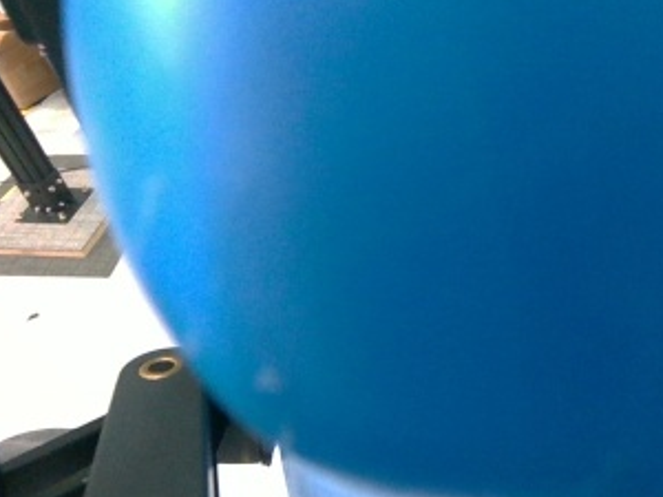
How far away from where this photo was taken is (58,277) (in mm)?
1412

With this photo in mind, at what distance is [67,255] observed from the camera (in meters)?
1.461

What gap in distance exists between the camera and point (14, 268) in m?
1.456

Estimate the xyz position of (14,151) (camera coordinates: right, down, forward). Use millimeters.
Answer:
(-880, -270, 1399)

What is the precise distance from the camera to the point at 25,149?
141.6 centimetres

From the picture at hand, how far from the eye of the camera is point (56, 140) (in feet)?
6.350

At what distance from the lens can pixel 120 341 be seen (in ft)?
4.012

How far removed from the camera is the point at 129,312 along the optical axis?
1.287 meters

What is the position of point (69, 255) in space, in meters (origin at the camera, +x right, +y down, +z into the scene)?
(-0.764, 0.020, 1.460)

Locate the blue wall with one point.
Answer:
(451, 210)

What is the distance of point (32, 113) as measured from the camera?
211.8 cm
